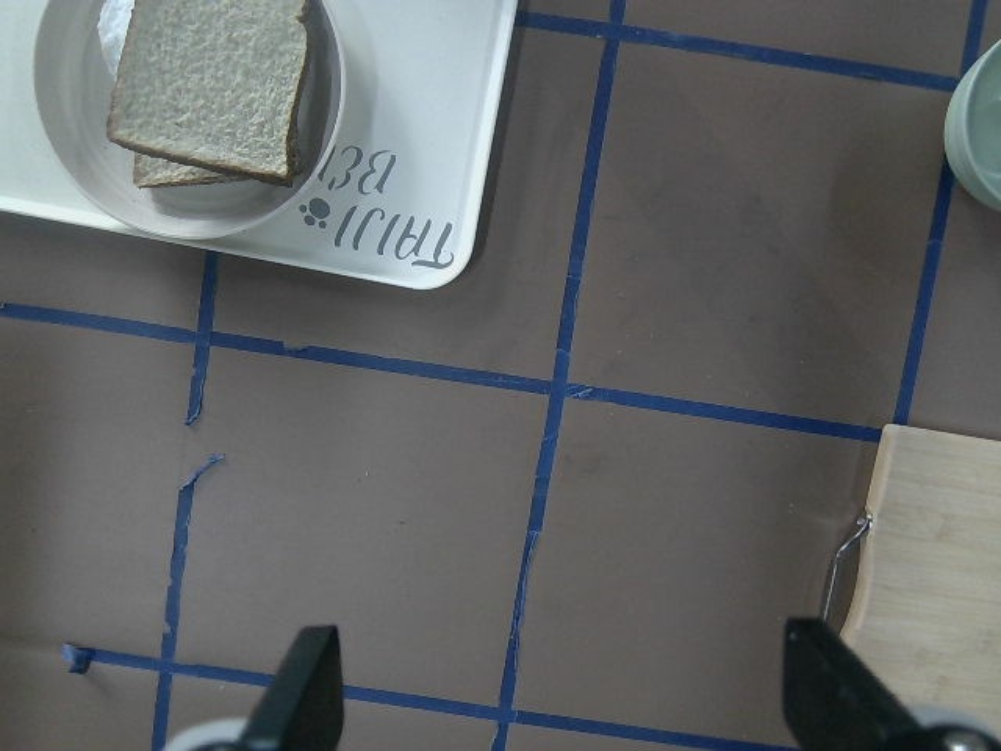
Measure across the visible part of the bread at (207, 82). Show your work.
Physical size ≈ 10.6 cm
Opposite edges: (117, 74), (301, 92)
Size in pixels = √((301 − 117)² + (92 − 74)²) = 185 px
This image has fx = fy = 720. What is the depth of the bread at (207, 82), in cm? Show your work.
Depth = focal length × physical size / size in pixels = 720 × 10.6 / 185 = 41.3 cm
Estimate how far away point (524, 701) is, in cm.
52.0
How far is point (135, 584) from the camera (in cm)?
50.9
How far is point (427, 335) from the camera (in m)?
0.494
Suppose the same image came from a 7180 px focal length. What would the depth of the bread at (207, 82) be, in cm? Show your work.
Depth = focal length × physical size / size in pixels = 7180 × 10.6 / 185 = 411.4 cm
